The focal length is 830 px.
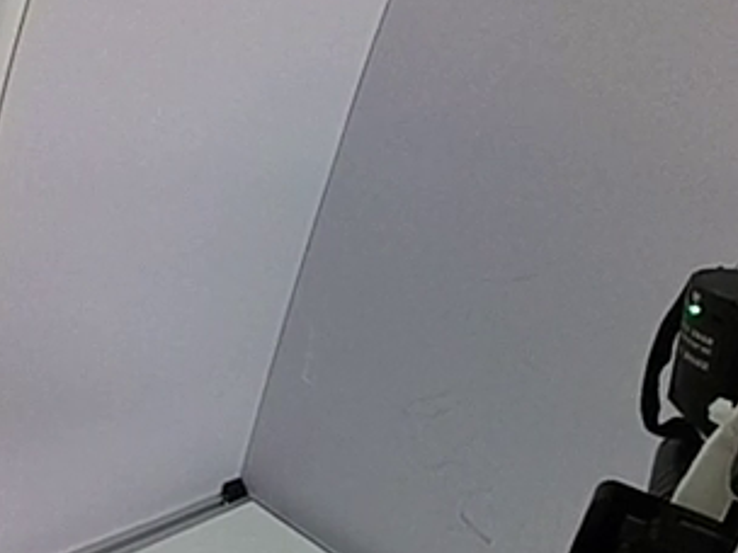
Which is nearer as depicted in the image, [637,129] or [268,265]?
[637,129]

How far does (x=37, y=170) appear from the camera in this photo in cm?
60.0

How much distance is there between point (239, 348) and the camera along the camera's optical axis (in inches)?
35.77

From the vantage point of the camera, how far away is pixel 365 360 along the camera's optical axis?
90.5 cm

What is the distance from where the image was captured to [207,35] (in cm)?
68.6

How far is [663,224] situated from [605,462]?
236 mm

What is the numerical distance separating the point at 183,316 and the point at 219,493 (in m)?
0.282

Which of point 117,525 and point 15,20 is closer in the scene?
point 15,20

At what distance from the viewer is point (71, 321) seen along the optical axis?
68.7 cm

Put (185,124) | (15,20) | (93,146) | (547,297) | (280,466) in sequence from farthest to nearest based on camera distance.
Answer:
(280,466) > (547,297) > (185,124) > (93,146) > (15,20)

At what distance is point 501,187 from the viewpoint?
809 mm

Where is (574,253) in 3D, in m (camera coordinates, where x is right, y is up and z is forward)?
(0.194, 0.023, 0.771)

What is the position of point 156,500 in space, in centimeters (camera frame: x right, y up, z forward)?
(-24.2, -24.5, 88.4)

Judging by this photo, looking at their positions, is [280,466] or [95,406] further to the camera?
[280,466]

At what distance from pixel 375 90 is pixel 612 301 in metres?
0.342

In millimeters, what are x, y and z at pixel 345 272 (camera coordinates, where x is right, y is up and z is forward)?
(-25, 4, 914)

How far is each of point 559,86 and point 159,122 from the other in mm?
372

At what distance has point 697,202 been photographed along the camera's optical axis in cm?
70.3

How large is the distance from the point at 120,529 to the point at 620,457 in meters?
0.531

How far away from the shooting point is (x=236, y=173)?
79.2 cm

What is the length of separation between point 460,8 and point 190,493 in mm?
617

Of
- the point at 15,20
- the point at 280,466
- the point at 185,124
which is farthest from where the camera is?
the point at 280,466

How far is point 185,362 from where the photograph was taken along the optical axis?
33.01 inches
